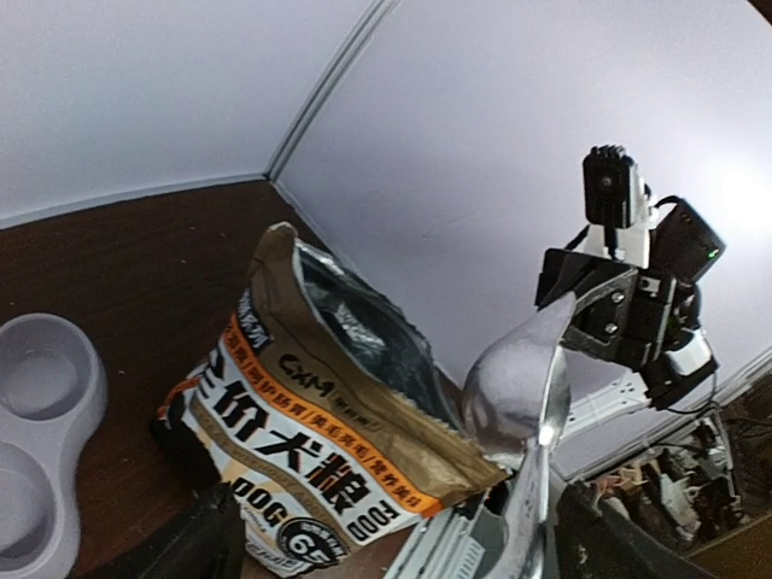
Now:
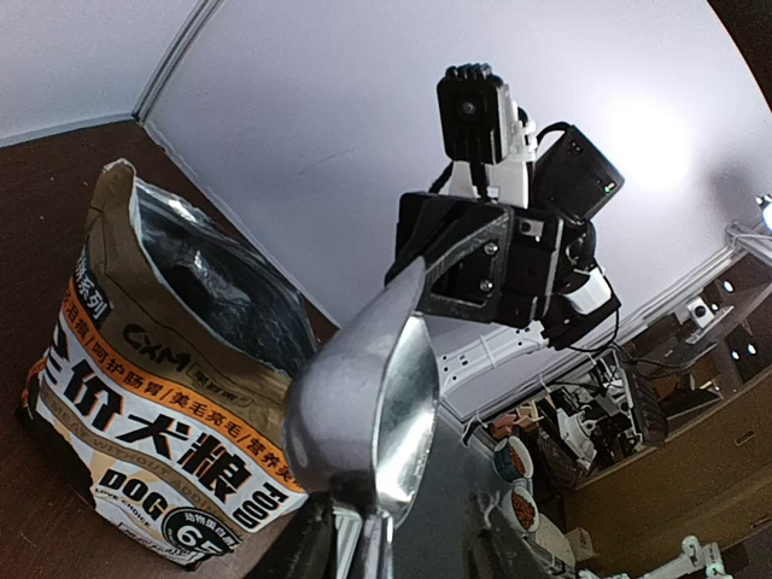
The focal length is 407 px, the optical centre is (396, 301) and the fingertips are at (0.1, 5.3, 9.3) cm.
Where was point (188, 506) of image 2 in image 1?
[307, 516]
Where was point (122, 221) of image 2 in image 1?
[285, 272]
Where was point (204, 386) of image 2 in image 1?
[342, 411]
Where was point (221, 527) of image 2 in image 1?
[333, 538]
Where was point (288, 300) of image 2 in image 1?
[418, 347]
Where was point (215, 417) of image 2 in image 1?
[346, 439]
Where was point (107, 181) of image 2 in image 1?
[271, 238]
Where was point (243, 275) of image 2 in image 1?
[379, 323]
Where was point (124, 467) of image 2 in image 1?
[255, 477]
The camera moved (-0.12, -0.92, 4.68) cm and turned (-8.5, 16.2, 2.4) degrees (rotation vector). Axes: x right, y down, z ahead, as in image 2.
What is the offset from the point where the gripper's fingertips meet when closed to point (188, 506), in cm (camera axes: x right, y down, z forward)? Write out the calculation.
In image 1: (307, 516)
Lens distortion: too large to triangulate
Estimated depth: about 23.5 cm
Right of the camera: about -14.6 cm
Down from the camera: about 14.3 cm
Offset = (right, down, depth) - fingertips = (-14.6, 14.3, 23.5) - (0.1, 5.3, 9.3) = (-14.7, 9.0, 14.2) cm
Between the fingers? no
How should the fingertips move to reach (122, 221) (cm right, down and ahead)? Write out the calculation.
In image 1: (285, 272)
Lens distortion: too large to triangulate
Estimated depth: about 16.9 cm
Right of the camera: about -13.7 cm
Down from the camera: about -4.0 cm
Offset = (right, down, depth) - fingertips = (-13.7, -4.0, 16.9) - (0.1, 5.3, 9.3) = (-13.8, -9.3, 7.6) cm
Between the fingers? no
